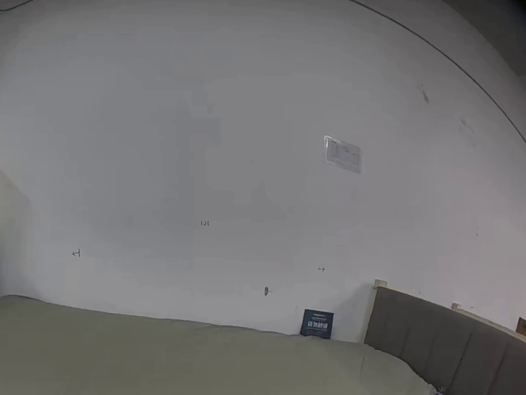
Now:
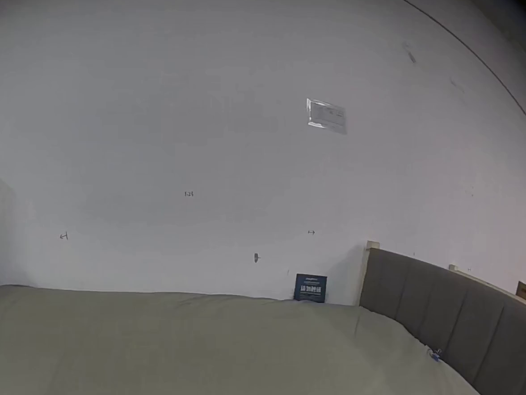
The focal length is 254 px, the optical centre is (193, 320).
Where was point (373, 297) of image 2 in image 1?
[379, 335]
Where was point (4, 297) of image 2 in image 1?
[11, 306]
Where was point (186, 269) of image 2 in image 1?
[195, 298]
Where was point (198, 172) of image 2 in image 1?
[215, 202]
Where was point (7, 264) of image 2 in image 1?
[16, 274]
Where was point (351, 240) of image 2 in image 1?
[358, 279]
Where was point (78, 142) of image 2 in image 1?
[100, 160]
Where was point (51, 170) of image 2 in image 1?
[70, 185]
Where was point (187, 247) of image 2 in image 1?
[199, 276]
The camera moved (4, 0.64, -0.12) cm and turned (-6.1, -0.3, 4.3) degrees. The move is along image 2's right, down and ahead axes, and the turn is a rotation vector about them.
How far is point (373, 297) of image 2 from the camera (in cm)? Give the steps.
In image 1: (379, 335)
Lens distortion: too large to triangulate
Depth by eye ≈ 100.7 cm
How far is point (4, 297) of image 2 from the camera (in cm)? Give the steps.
In image 1: (11, 306)
Lens distortion: too large to triangulate
Depth by eye ≈ 100.4 cm
